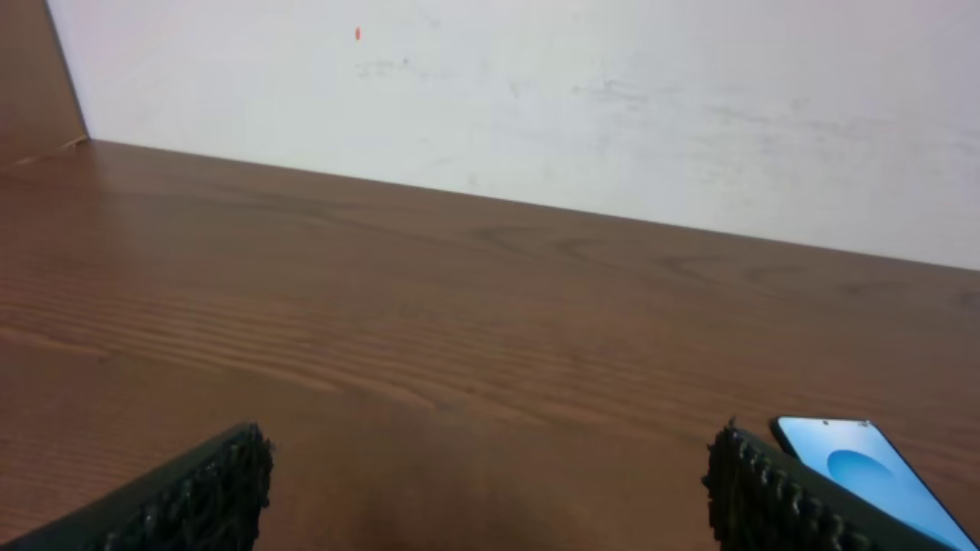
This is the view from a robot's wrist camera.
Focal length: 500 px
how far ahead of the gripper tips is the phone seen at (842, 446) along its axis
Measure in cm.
17.0
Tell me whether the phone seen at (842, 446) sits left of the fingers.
No.
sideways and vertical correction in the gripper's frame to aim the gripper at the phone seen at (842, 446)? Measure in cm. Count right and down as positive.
[22.8, 16.9]
